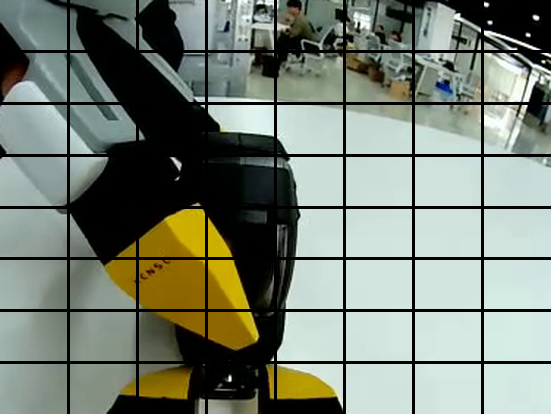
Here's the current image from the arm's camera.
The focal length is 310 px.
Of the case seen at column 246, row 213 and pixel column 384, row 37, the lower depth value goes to the case seen at column 246, row 213.
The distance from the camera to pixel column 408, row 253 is 0.217 m.
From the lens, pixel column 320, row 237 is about 0.219 m away.
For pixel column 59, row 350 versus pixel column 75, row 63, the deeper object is pixel column 59, row 350.
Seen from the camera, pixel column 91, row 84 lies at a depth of 0.081 m.
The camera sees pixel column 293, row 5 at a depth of 4.414 m.
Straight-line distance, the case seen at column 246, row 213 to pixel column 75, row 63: 0.075 m.
